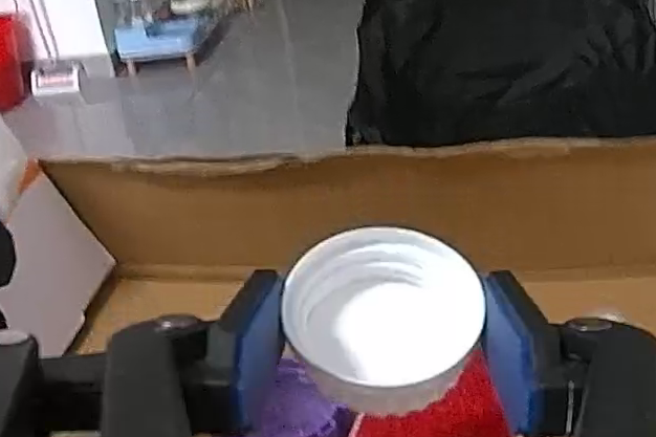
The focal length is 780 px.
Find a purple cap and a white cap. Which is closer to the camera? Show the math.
Purple cap: at (302, 433), depth ~ 25.1 cm
White cap: at (383, 310), depth ~ 12.7 cm
Comparison: 12.7 < 25.1
Closer to the camera: white cap
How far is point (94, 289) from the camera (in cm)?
35.3
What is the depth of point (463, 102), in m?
1.320
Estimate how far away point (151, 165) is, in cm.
34.7
